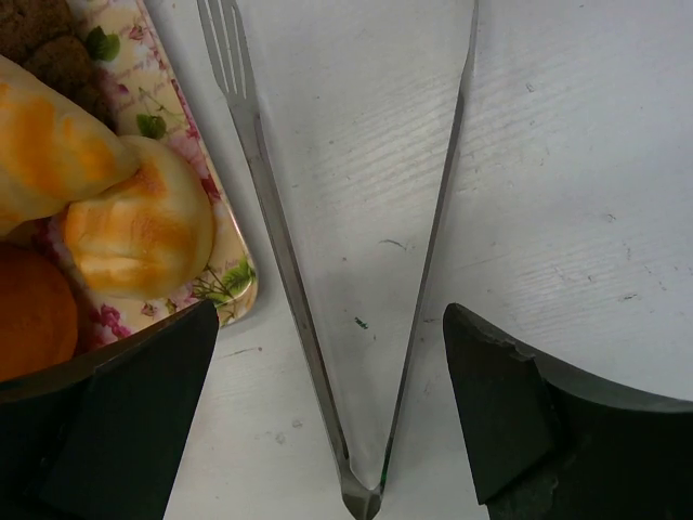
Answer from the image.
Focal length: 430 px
**Question:** Tell me the sideways offset of the round roll relative to the end effector. Use a full sentence.
**Answer:** The lateral shift required before the jaws line up with the round roll is 89 millimeters left.

**Question:** Is the round roll beyond where the jaws end up after a 30 millimeters advance along their pointing direction? True or false?
**Answer:** true

